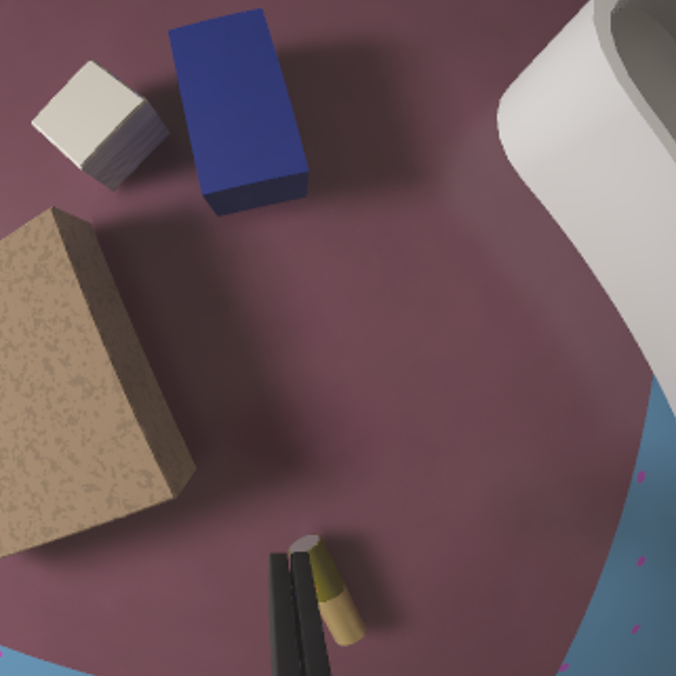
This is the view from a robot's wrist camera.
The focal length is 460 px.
Seen from the camera, pixel 97,634 lies at a depth of 16.4 cm.
The cube at pixel 102,125 lies at roughly 12.8 cm from the camera.
Checking the battery at pixel 331,592 against the block at pixel 239,112, the one with less depth is the block.
